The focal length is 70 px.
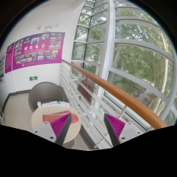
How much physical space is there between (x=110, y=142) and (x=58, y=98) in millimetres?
1251

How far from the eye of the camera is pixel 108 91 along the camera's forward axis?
0.494 m

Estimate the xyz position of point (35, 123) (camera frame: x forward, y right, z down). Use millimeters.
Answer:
(482, -569, 377)

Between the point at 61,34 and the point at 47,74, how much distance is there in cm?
156.3

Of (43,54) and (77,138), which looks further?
(43,54)

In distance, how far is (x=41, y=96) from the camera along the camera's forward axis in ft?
3.961

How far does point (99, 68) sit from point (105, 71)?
1.476 feet

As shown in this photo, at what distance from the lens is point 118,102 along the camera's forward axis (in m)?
1.772

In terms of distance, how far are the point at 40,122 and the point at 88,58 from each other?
8.558ft

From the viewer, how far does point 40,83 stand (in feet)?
3.945

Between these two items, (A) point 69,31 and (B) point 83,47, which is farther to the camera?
(B) point 83,47

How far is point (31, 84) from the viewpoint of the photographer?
194.3 cm

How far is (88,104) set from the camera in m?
0.824

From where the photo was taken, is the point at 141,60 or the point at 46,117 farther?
the point at 141,60

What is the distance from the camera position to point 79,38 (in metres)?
2.165

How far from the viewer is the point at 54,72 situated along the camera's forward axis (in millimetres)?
2288

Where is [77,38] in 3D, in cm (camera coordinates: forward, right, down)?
(212.3, -44.5, -192.3)
